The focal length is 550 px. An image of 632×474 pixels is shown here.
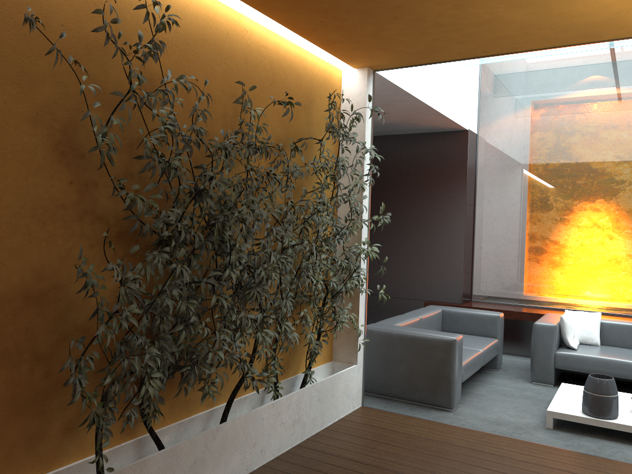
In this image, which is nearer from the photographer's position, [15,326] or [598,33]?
[15,326]

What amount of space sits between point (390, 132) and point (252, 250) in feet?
15.8

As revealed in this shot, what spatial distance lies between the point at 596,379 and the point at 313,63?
341cm

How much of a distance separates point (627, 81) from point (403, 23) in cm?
467

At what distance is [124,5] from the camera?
283cm

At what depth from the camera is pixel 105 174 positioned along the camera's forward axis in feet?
9.09

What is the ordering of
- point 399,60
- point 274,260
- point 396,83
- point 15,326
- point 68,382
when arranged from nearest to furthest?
point 68,382, point 15,326, point 274,260, point 399,60, point 396,83

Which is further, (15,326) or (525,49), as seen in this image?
(525,49)

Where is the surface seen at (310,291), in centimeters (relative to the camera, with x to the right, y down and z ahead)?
(-4, 41, 411)

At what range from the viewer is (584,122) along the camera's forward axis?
7.19 m

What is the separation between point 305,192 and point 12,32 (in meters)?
1.81

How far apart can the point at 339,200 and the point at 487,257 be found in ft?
13.4

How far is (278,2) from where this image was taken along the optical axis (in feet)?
11.3

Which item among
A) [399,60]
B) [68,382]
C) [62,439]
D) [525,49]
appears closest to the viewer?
[68,382]

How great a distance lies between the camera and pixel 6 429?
2.38 metres

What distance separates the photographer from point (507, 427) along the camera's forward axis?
450 cm

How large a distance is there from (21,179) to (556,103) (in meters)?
6.89

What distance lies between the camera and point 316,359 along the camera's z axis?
4.67m

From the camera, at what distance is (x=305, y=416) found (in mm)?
4068

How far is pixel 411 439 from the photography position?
4148 mm

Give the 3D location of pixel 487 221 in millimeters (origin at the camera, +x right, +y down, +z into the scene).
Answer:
(2457, -225, 7823)

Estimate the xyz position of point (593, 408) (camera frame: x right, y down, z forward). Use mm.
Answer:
(2211, 1365, 4363)

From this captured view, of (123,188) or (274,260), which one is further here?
(274,260)
